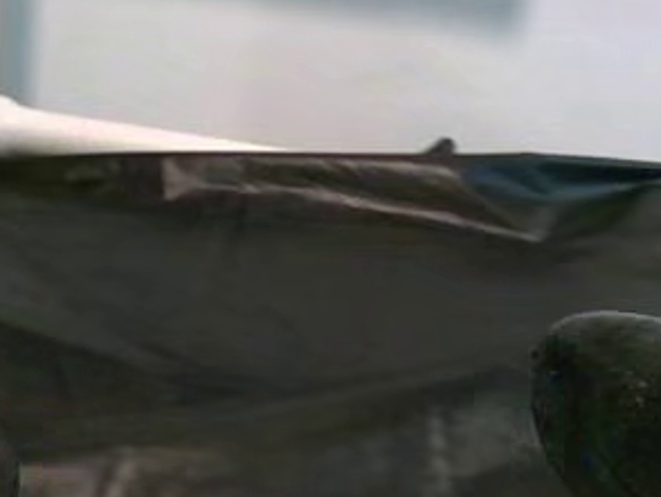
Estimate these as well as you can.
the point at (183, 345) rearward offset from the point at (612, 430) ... 28.5 centimetres
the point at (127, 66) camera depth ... 76.7 centimetres
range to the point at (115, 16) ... 75.8 centimetres
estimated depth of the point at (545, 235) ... 55.3 centimetres
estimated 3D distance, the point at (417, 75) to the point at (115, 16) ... 25.2 centimetres
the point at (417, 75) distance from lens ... 76.3 centimetres
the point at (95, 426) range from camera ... 29.8 centimetres
